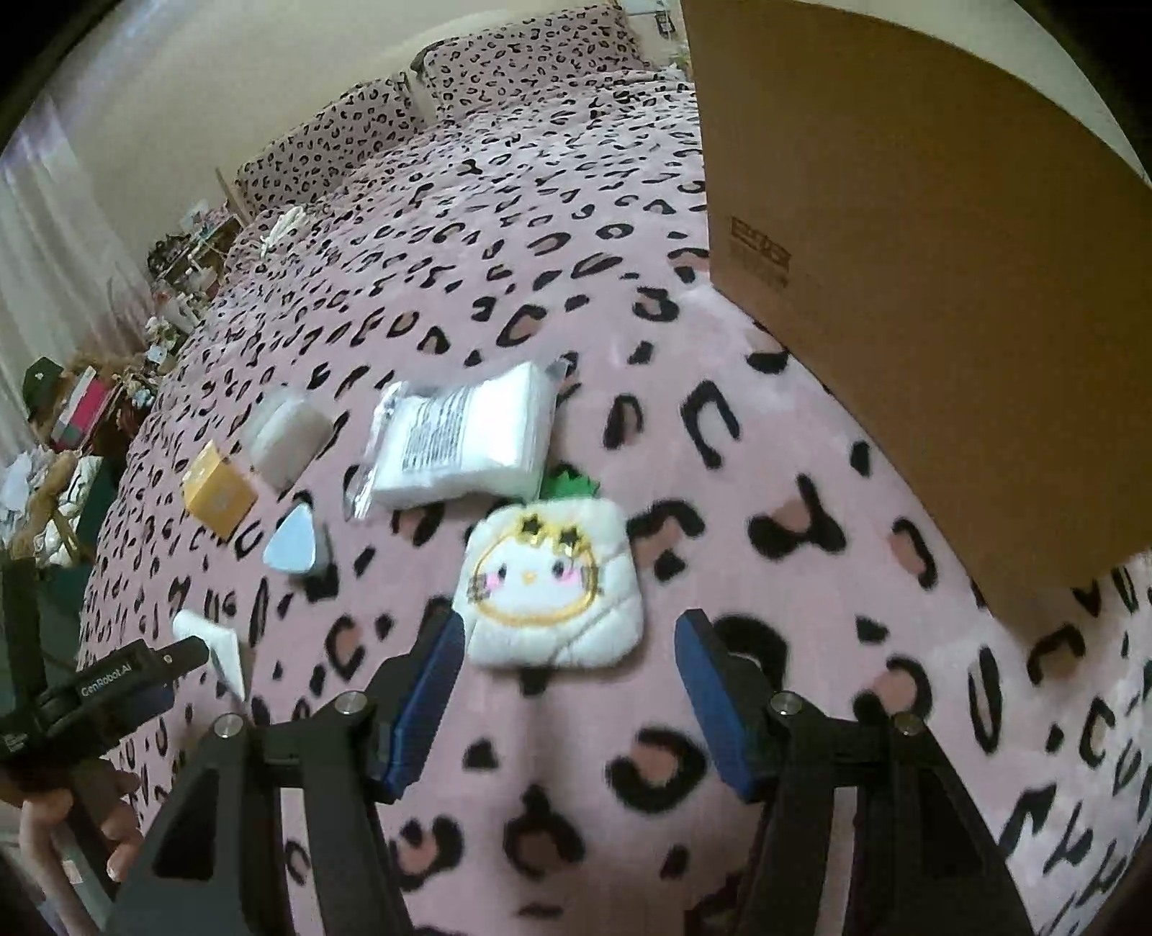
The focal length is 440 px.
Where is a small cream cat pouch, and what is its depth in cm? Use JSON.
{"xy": [549, 590], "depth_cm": 15.1}
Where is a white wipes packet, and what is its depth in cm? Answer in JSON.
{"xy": [438, 443], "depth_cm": 19.0}
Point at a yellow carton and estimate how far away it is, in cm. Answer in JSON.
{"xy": [217, 495], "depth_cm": 25.0}
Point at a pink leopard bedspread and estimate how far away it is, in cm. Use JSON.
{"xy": [546, 229], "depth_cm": 32.7}
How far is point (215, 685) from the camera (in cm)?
21.7
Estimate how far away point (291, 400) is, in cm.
25.8
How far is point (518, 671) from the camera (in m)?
0.170
